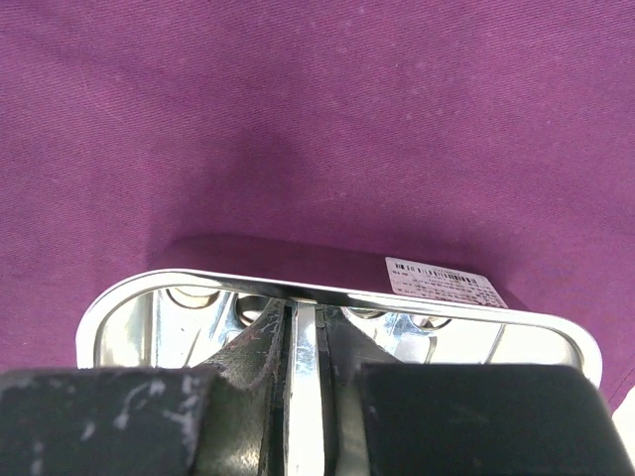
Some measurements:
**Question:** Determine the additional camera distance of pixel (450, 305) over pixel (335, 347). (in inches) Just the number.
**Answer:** 1

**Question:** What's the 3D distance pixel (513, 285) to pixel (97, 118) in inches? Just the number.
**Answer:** 6

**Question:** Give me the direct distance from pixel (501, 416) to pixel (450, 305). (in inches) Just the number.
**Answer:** 3

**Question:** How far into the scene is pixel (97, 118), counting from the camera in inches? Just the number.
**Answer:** 5

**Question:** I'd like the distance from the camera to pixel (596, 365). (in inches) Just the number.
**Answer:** 5

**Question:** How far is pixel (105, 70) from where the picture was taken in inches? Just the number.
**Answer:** 5

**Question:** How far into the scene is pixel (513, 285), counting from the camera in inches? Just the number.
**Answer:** 6

